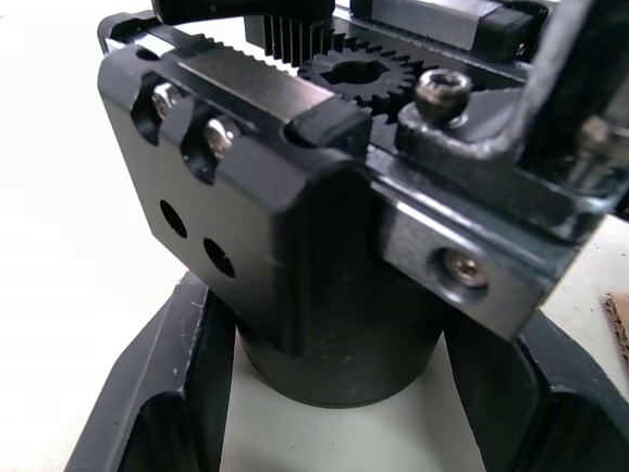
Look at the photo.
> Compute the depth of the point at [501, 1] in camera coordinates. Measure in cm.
6.4
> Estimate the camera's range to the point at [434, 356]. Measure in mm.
96
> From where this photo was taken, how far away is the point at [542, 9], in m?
0.063
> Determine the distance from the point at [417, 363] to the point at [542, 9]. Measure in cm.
6.0
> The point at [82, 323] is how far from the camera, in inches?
3.9
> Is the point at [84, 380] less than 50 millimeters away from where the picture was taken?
No.
